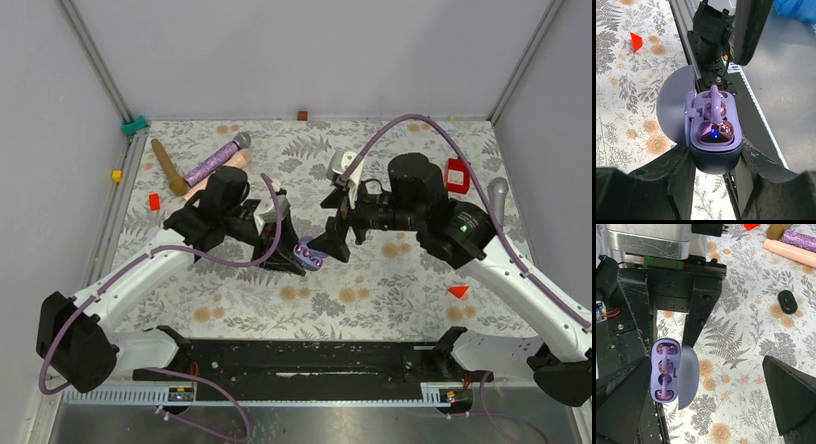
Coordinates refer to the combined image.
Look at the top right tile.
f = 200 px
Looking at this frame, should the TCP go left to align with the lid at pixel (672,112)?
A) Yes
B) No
A)
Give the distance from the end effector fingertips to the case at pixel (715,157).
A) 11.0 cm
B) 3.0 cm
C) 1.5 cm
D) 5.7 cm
D)
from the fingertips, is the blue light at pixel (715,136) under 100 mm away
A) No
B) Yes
B)
